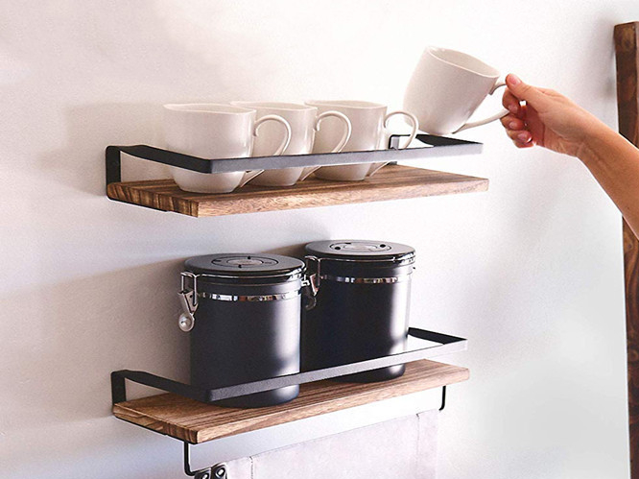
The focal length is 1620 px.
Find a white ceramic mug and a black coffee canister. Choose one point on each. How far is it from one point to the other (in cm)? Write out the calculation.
White ceramic mug: pixel (215, 141), depth ≈ 168.2 cm
Black coffee canister: pixel (243, 321), depth ≈ 178.0 cm
Difference across the image ≈ 18.3 cm
Depth difference = 178.0 − 168.2 = 9.8 cm
Distance = √(difference across the image² + depth difference²) = √(18.3² + 9.8²) = 20.8 cm
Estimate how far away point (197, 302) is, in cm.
179.7
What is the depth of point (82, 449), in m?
1.831
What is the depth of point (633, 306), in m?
2.343
